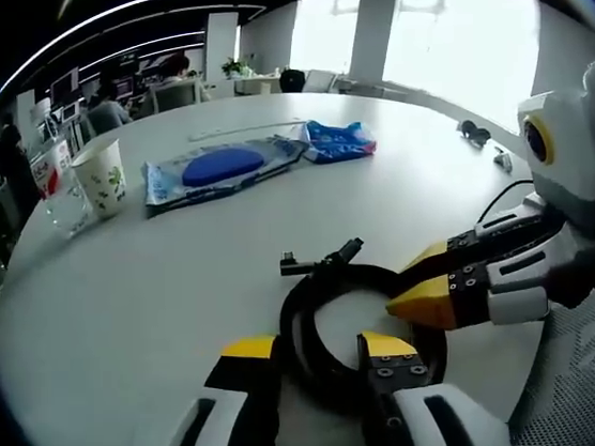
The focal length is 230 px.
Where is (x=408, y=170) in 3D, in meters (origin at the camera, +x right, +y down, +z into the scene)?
(0.176, -0.087, 0.327)

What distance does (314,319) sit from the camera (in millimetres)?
126

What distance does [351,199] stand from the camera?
0.243 meters

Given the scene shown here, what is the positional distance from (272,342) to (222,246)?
0.105 metres

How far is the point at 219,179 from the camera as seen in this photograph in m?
0.256

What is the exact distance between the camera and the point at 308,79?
208.0 cm

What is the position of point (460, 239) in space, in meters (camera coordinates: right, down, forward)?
(0.108, 0.009, 0.122)

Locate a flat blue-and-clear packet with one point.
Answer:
(222, 170)

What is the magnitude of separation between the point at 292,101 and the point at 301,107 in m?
0.144

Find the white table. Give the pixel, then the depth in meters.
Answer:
(163,288), 0.143 meters

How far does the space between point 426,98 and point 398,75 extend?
1.730 ft

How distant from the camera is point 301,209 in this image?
0.738 ft

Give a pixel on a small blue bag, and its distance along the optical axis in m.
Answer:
(337, 140), 0.356 m

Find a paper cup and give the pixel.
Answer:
[102,175]

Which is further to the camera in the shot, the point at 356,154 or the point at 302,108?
the point at 302,108

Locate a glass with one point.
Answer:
[56,193]

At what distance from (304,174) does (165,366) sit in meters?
0.251

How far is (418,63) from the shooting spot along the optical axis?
1.826m

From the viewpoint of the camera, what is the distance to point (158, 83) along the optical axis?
143.6 centimetres

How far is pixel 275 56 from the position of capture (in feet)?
13.187

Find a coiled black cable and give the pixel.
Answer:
(318, 314)

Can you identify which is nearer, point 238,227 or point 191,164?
point 238,227

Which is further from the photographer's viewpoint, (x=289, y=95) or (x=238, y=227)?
(x=289, y=95)
